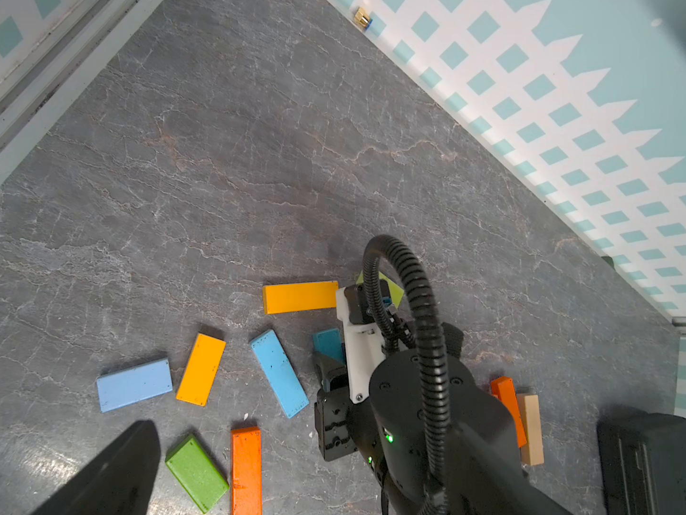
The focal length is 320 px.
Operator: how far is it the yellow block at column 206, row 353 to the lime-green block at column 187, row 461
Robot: 9.3cm
